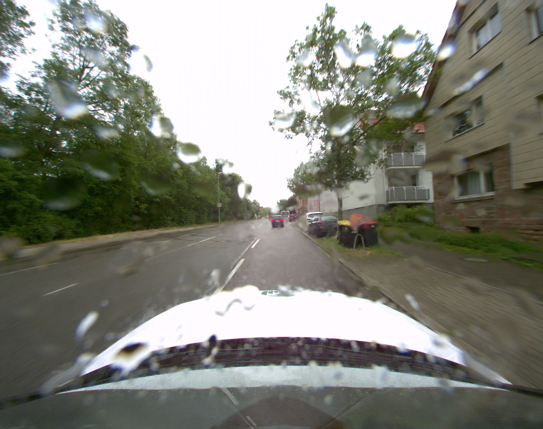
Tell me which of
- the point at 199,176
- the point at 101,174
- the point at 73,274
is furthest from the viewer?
the point at 199,176

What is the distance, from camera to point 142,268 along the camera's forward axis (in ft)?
18.6

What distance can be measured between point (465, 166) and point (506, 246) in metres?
3.97

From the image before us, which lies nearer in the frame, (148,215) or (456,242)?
(456,242)

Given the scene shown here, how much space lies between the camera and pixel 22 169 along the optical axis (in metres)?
13.1

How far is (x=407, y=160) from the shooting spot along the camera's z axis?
51.1 ft

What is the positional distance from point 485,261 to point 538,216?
2898 mm

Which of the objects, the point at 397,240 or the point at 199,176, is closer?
the point at 397,240

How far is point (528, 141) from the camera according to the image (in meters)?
6.22

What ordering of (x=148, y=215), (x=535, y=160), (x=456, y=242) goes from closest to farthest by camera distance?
(x=535, y=160) → (x=456, y=242) → (x=148, y=215)

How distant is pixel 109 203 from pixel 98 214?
132 inches

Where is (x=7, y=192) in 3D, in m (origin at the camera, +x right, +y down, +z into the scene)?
(-14.93, -1.13, 11.31)

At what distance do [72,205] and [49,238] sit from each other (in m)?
3.53

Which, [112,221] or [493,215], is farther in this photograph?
[112,221]

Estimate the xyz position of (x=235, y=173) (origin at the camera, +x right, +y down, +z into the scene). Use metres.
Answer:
(-11.33, -11.15, 57.88)

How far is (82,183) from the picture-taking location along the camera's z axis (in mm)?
15815

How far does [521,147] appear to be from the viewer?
6.42 metres

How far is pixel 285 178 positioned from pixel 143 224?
1914 centimetres

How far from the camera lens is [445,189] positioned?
9.64 m

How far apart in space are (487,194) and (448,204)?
1.83 meters

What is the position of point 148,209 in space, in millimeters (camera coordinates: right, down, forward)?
(-16401, -422, 26349)

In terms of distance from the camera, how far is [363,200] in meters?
18.6

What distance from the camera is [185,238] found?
1309 cm
